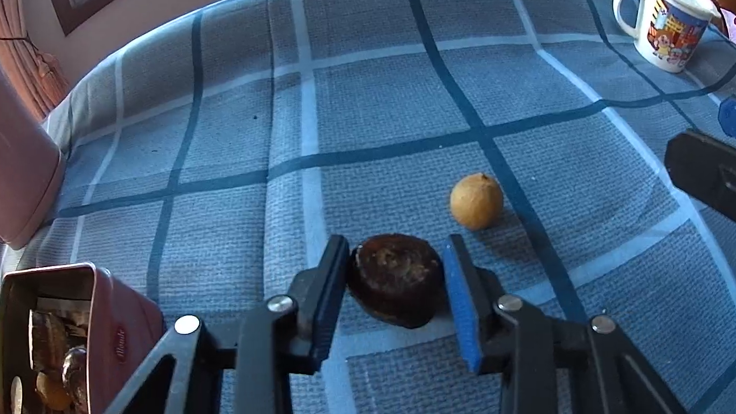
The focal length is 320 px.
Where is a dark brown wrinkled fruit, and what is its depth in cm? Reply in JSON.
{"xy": [393, 275], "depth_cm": 10.7}
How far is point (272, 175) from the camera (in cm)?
17.8
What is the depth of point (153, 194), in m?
0.172
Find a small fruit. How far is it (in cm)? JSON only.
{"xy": [477, 196], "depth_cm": 13.6}
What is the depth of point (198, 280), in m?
0.133
